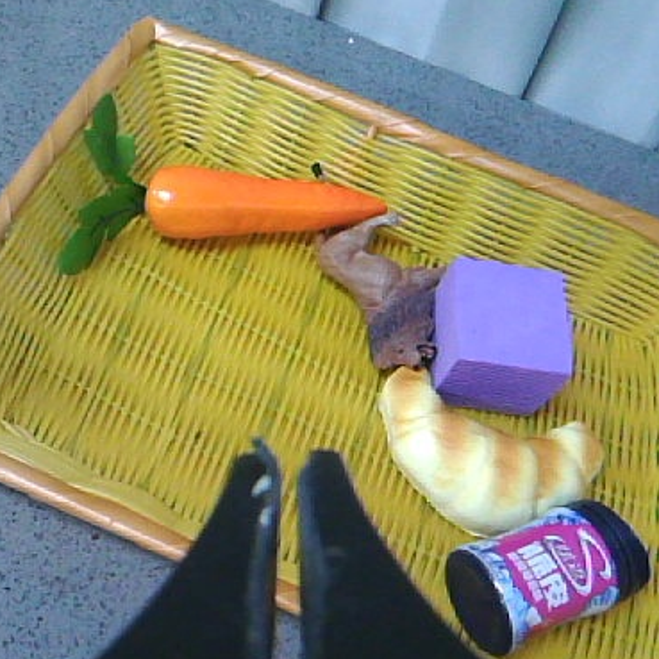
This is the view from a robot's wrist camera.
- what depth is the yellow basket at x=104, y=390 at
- Approx. 43.9cm
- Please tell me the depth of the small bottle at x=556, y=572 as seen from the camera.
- Approx. 38.1cm
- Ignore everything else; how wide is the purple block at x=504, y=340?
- Approx. 6.8cm
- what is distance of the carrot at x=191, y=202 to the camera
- Approx. 47.4cm
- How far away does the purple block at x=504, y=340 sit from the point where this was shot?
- Approx. 43.7cm
